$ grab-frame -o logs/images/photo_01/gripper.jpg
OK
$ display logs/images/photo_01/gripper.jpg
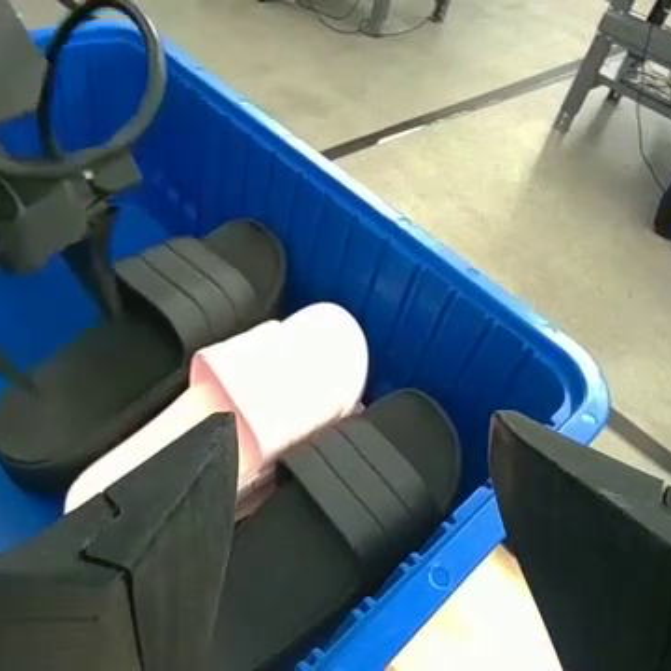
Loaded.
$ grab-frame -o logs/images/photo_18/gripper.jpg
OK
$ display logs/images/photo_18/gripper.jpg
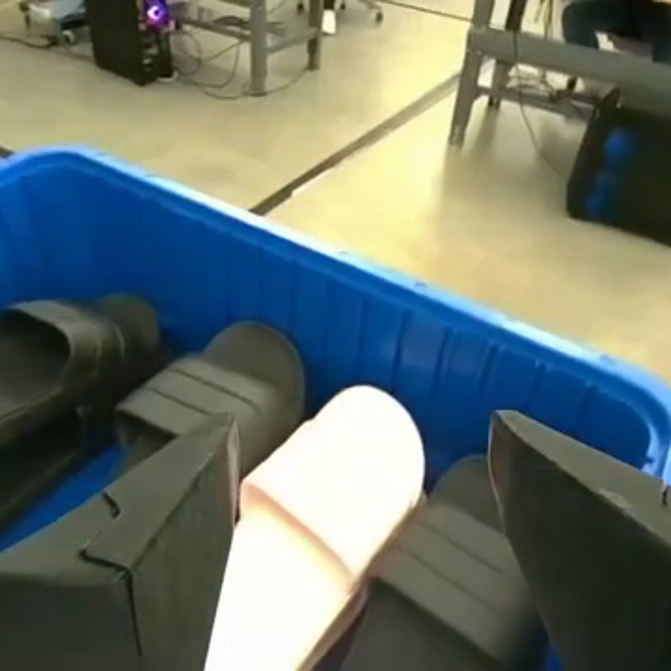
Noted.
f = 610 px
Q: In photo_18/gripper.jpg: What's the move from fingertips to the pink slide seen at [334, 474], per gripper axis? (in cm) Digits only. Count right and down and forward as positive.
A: [-0.3, +16.6, +23.9]
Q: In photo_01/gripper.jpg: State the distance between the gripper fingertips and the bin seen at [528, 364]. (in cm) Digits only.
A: 31.5
